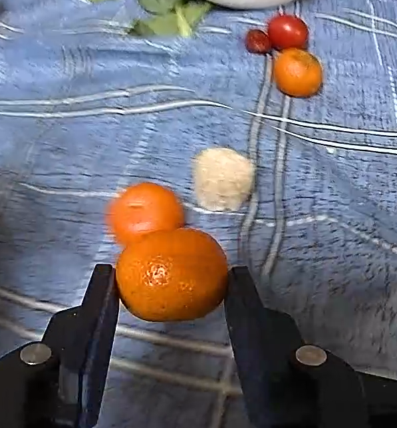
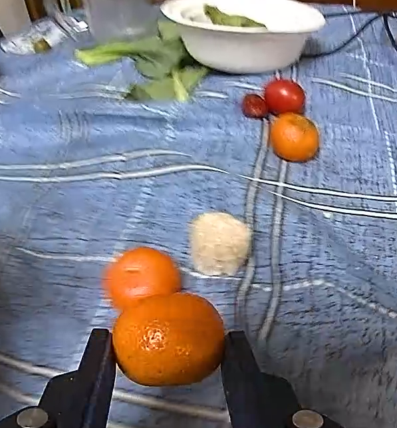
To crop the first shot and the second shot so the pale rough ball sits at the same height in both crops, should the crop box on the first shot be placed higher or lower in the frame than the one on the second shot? higher
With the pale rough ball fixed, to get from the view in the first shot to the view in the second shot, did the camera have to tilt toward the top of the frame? yes
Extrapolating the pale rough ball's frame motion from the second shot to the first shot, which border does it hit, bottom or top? top
